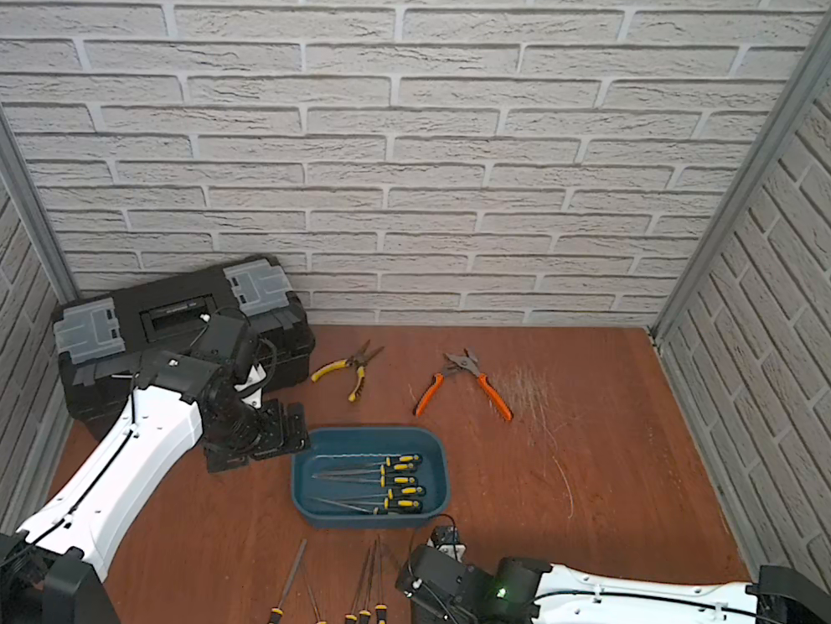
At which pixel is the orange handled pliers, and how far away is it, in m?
(455, 365), 1.163 m
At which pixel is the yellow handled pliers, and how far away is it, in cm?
(360, 358), 117.3 cm
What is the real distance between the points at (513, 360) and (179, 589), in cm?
73.1
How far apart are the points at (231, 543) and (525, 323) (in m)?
0.746
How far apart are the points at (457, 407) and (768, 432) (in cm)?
49.0
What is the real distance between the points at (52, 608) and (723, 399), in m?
1.104
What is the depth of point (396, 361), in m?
1.182
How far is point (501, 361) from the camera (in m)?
1.177
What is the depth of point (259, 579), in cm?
90.9
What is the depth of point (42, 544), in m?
0.448
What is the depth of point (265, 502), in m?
0.982
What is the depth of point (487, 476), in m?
1.015
